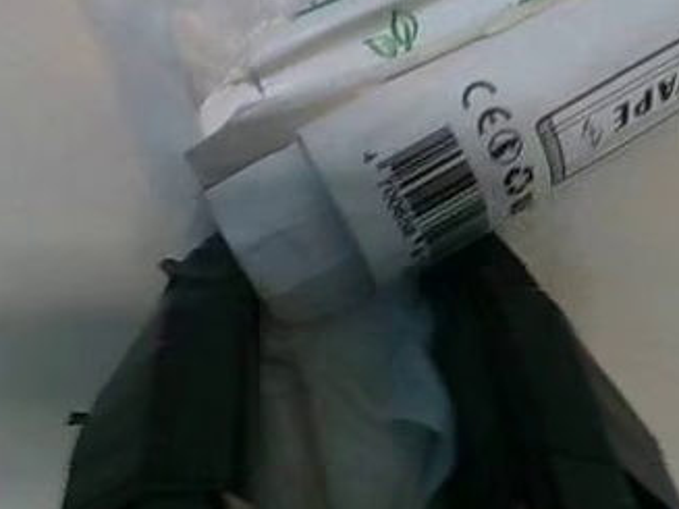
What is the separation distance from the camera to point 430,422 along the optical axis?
0.280 ft

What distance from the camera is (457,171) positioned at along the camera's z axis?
8.7 centimetres

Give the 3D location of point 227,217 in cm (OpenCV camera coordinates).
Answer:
(-1.2, -0.4, 8.8)

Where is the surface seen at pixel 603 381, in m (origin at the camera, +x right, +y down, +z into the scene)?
(0.023, 0.011, 0.079)

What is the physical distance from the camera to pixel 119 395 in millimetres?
77

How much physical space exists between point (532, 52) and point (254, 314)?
40 mm

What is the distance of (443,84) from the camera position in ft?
0.29

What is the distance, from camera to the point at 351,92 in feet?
0.29

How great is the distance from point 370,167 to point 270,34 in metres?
0.03

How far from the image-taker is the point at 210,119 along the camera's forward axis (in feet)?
0.30

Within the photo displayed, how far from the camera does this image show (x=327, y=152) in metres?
0.09

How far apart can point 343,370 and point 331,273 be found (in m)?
0.01

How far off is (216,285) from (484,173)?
0.03 metres

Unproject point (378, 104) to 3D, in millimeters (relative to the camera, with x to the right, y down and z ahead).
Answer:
(4, -15, 87)

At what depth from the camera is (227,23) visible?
0.371ft

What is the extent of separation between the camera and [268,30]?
10.4cm

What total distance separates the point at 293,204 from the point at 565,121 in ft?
0.10
